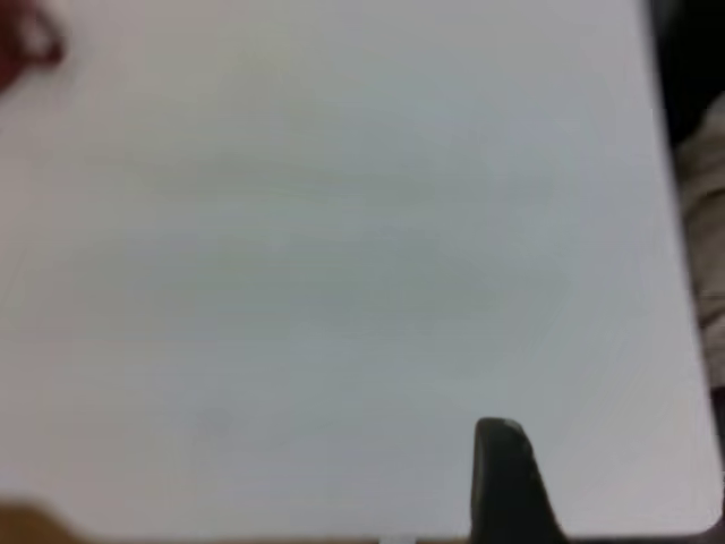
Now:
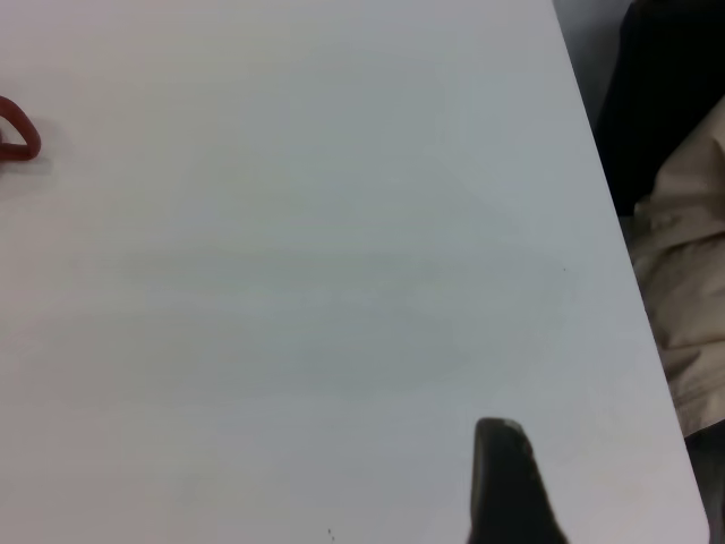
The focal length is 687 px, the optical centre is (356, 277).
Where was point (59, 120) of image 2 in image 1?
[80, 19]
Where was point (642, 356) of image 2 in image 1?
[678, 313]
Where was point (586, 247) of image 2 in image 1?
[630, 193]
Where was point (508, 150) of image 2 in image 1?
[557, 80]
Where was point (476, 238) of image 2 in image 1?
[514, 176]
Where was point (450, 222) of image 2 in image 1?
[488, 157]
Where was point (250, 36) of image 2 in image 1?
out of view
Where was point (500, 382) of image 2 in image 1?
[526, 330]
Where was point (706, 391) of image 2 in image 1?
out of view
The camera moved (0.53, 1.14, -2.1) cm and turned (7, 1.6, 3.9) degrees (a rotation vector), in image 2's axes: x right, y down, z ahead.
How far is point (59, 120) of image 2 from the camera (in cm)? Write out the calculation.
In image 1: (80, 19)
Lens distortion: small
Corrected for the turn = (80, 19) rotated by (-7, -1.6, -3.9) degrees = (54, 128)
Disparity in y = 128 - 120 = 8 px, too small to triangulate
Estimated depth: about 55.5 cm
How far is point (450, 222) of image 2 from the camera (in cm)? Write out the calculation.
In image 1: (488, 157)
Lens distortion: small
Corrected for the turn = (488, 157) rotated by (-7, -1.6, -3.9) degrees = (461, 235)
Disparity in y = 235 - 222 = 13 px
Pixels from centre = 235 - 277 = -42 px
Depth = (focal length * move down - pixels from centre * move ahead) / disparity = (687 * 1.14 - (-42) * (-2.1)) / 13 = (783.18 - 88.2) / 13 = 694.98 / 13 = 53.5 cm
